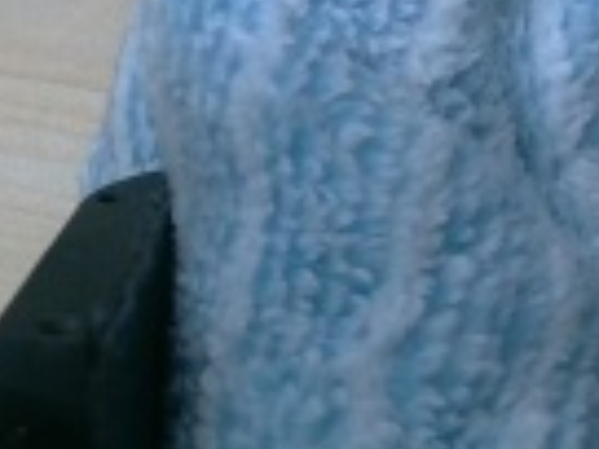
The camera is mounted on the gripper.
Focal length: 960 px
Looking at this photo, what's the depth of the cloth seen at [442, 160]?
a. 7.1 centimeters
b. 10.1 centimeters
a.
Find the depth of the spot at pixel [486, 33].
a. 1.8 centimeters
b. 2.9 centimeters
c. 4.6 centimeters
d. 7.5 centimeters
d.
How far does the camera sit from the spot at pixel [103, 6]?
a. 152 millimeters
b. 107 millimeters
a.
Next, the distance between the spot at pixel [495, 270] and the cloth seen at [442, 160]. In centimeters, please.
0.9 centimeters.
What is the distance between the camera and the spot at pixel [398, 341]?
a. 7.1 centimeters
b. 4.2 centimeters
a.
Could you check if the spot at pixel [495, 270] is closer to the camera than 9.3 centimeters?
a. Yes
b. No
a.
